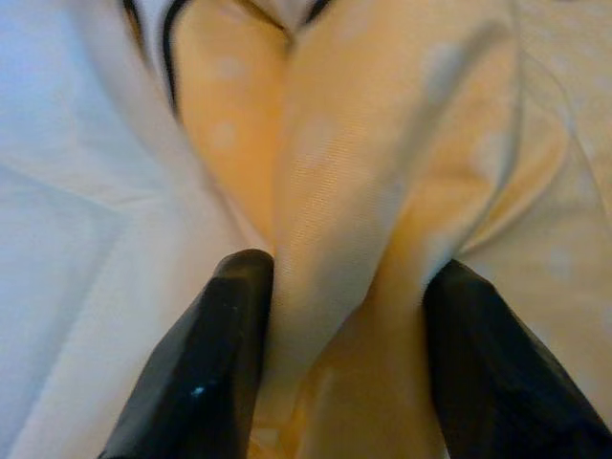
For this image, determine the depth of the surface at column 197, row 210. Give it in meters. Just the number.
0.121
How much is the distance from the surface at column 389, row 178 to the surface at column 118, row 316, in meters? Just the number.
0.079
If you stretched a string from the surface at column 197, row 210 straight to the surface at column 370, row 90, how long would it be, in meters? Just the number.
0.069
